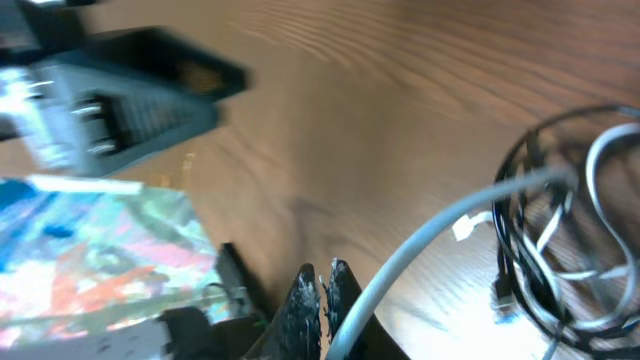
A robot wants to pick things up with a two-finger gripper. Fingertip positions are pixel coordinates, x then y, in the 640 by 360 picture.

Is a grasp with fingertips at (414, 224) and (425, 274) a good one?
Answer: Yes

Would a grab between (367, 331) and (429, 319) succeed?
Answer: No

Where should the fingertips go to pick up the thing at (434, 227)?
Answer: [[391, 176], [439, 302]]

